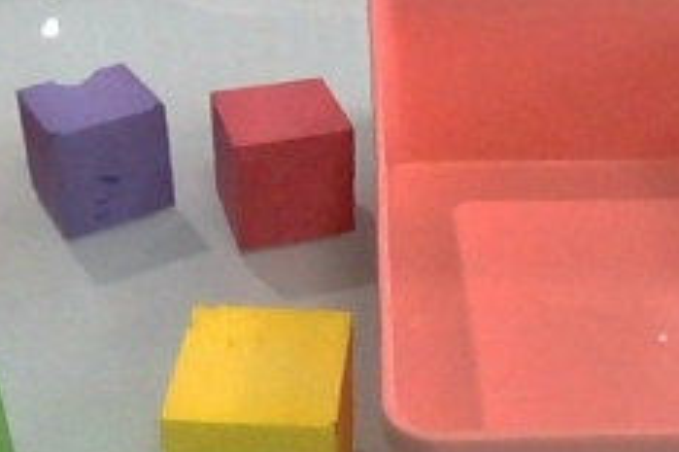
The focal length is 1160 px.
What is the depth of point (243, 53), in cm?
77.9
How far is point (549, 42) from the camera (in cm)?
61.1
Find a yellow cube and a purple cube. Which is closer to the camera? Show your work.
Yellow cube: at (254, 412), depth ≈ 38.7 cm
Purple cube: at (100, 129), depth ≈ 56.9 cm
Comparison: 38.7 < 56.9
Closer to the camera: yellow cube
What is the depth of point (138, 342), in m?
0.524
